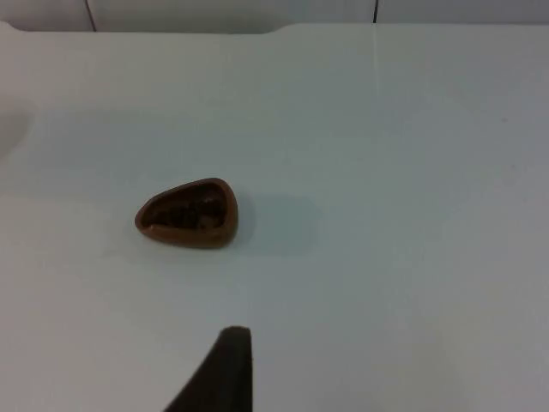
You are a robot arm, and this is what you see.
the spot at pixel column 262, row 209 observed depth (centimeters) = 51
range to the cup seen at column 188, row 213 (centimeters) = 51
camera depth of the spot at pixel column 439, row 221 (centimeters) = 50
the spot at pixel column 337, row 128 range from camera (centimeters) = 59
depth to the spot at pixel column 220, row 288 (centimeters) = 46
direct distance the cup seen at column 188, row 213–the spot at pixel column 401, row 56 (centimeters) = 37
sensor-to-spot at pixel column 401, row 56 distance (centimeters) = 68
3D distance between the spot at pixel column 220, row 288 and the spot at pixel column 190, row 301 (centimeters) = 3
